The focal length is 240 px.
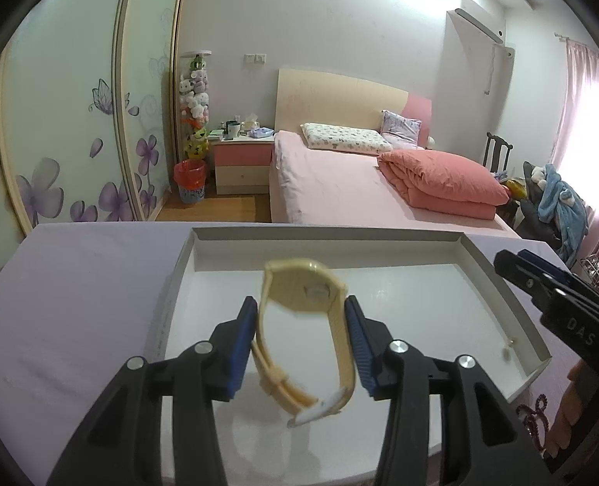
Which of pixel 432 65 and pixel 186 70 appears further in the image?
pixel 432 65

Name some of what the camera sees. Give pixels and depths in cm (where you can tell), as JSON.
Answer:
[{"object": "cream watch", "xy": [305, 332], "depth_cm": 17.4}, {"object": "white tray", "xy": [506, 302]}]

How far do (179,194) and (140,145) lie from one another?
645 millimetres

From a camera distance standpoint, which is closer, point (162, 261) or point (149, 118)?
point (162, 261)

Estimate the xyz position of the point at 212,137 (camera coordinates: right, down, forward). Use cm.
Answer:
(-62.8, -76.9, 152.6)

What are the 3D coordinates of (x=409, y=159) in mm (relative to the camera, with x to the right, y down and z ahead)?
(566, -430, 1079)

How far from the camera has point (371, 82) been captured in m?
1.64

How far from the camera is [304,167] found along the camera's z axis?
1278 mm

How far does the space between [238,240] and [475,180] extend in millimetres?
1276

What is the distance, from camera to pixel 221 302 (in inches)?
7.37

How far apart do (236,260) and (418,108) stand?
233.6 cm

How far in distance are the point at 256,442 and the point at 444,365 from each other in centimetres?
11.6

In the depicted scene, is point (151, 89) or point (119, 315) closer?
point (119, 315)

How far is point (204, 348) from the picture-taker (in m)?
0.07

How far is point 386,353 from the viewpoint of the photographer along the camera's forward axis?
69 millimetres

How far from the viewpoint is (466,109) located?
1.83 m

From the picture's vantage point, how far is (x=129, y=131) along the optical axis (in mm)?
996

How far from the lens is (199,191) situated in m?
1.67
